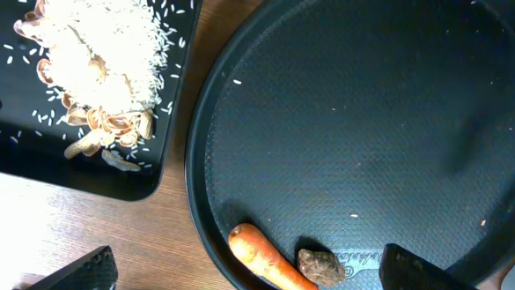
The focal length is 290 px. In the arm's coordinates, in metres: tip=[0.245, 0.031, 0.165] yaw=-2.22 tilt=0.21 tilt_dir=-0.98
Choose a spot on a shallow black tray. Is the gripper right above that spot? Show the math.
Shallow black tray: pixel (32, 159)
Going straight down, the gripper lands at: (237, 147)
Offset right in the image ~ -0.175 m
Offset up in the image ~ -0.007 m
Image right, in the arm's axes = (cos(yaw), sin(yaw)) = (cos(-2.22), sin(-2.22)) = (-0.605, -0.797)
Image up, in the arm's axes = (-sin(yaw), cos(yaw)) = (0.797, -0.605)
Move = offset right * image right + offset up * image up = -0.175 * (-0.605, -0.797) + (-0.007) * (0.797, -0.605) = (0.100, 0.144) m
Target = tip + move = (0.245, 0.031) + (0.100, 0.144) = (0.345, 0.175) m
Length of the move = sqrt(0.100**2 + 0.144**2) = 0.175 m
Lined up (within 0.02 m)? 0.175 >= 0.02, so no
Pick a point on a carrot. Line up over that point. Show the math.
Carrot: pixel (253, 249)
Going straight down, the gripper lands at: (237, 147)
Offset right in the image ~ 0.014 m
Offset up in the image ~ -0.088 m
Image right, in the arm's axes = (cos(yaw), sin(yaw)) = (cos(-2.22), sin(-2.22)) = (-0.605, -0.797)
Image up, in the arm's axes = (-sin(yaw), cos(yaw)) = (0.797, -0.605)
Move = offset right * image right + offset up * image up = 0.014 * (-0.605, -0.797) + (-0.088) * (0.797, -0.605) = (-0.079, 0.042) m
Target = tip + move = (0.245, 0.031) + (-0.079, 0.042) = (0.166, 0.073) m
Length of the move = sqrt((-0.079)**2 + 0.042**2) = 0.089 m
Lined up already (within 0.02 m)? 0.089 >= 0.02, so no
